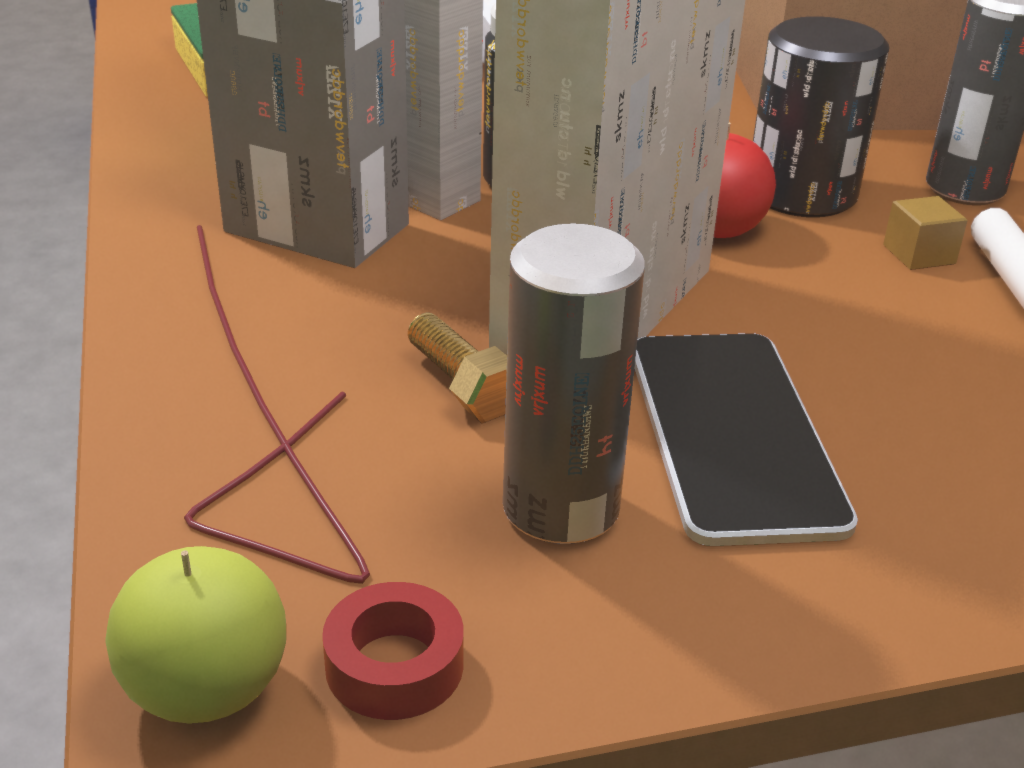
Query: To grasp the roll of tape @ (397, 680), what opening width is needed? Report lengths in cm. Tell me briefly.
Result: Looks like 5.2 centimeters.
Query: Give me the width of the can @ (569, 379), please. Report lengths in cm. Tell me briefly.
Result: Somewhere near 5.2 centimeters.
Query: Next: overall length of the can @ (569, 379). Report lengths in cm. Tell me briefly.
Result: 13.9 centimeters or so.
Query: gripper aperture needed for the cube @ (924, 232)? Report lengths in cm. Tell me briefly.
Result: I'd put it at 4.4 centimeters.
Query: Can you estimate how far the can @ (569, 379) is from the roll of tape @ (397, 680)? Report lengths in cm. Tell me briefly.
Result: Roughly 13.3 centimeters in a straight line.
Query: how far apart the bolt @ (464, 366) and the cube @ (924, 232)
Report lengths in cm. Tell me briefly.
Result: Just about 31.0 centimeters.
